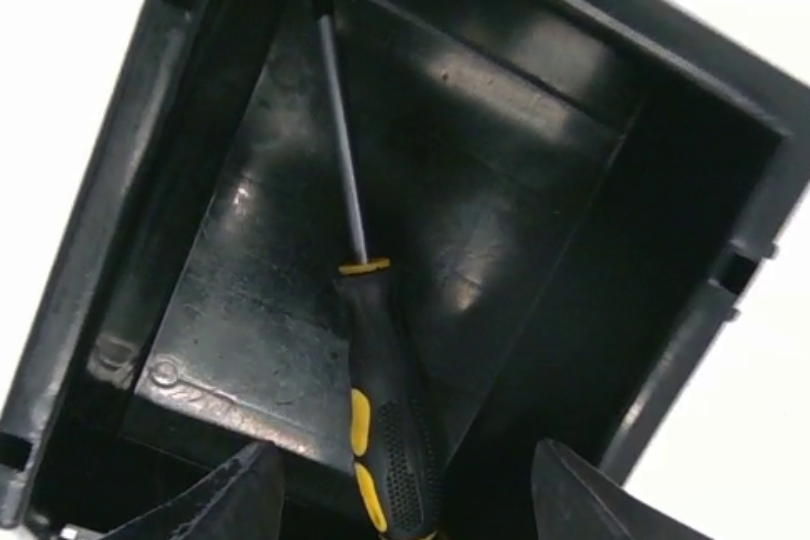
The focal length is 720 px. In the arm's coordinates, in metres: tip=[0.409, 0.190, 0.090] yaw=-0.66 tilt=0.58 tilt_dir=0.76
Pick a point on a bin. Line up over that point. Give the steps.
Bin: at (709, 214)
Spot straight below the gripper: (394, 380)
Gap right in the image ≈ 0.063 m
Gap up in the image ≈ 0.048 m
Image right, in the arm's axes = (cos(yaw), sin(yaw)) = (cos(-0.66), sin(-0.66)) = (0.790, -0.613)
Image up, in the arm's axes = (-sin(yaw), cos(yaw)) = (0.613, 0.790)
Move = gap right · image right + gap up · image up = 0.063 · (0.790, -0.613) + 0.048 · (0.613, 0.790) = (0.079, -0.001) m
New position = tip + move = (0.409, 0.190) + (0.079, -0.001) = (0.488, 0.189) m
Distance to move = √(0.079² + (-0.001)²) = 0.079 m
Lined up to begin with (within 0.02 m)? 0.079 ≥ 0.02, so no
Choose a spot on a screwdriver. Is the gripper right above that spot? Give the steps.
Screwdriver: at (384, 415)
Spot straight below the gripper: (394, 380)
Gap right in the image ≈ -0.003 m
Gap up in the image ≈ -0.010 m
Image right, in the arm's axes = (cos(yaw), sin(yaw)) = (cos(-0.66), sin(-0.66)) = (0.790, -0.613)
Image up, in the arm's axes = (-sin(yaw), cos(yaw)) = (0.613, 0.790)
Move = gap right · image right + gap up · image up = -0.003 · (0.790, -0.613) + (-0.010) · (0.613, 0.790) = (-0.009, -0.006) m
New position = tip + move = (0.409, 0.190) + (-0.009, -0.006) = (0.400, 0.184) m
Distance to move = √((-0.009)² + (-0.006)²) = 0.011 m
Lined up (within 0.02 m)? 0.011 < 0.02, so yes
